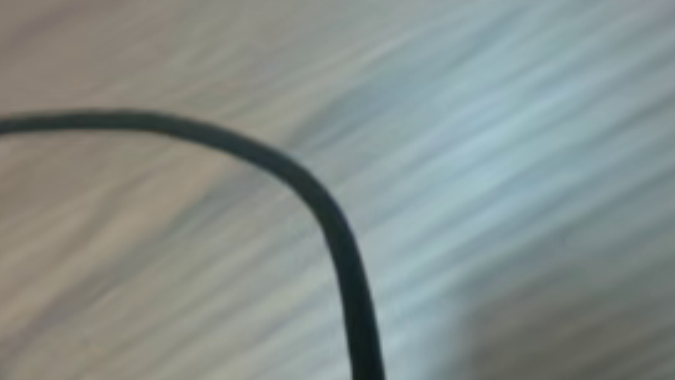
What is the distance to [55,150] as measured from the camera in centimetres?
26.3

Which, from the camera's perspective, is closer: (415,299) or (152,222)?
(415,299)

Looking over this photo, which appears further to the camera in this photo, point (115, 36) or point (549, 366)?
point (115, 36)

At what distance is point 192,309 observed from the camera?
9.70 inches

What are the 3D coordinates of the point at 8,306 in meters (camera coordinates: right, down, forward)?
(-0.104, 0.038, 0.262)

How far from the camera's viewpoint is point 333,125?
24.0 centimetres

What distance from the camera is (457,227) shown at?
22.8cm

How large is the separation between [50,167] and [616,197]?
0.566ft

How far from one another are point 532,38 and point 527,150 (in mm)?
31

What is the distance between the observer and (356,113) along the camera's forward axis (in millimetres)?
239

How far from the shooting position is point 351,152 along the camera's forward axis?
0.24 metres

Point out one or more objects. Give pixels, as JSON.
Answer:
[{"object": "thin black cable", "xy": [356, 339]}]

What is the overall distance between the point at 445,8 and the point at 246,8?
0.06 meters

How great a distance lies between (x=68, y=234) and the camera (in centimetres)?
25.9

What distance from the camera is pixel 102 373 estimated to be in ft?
0.83

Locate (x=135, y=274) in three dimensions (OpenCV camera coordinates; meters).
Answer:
(-0.062, 0.026, 0.252)

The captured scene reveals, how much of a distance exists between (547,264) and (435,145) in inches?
1.82
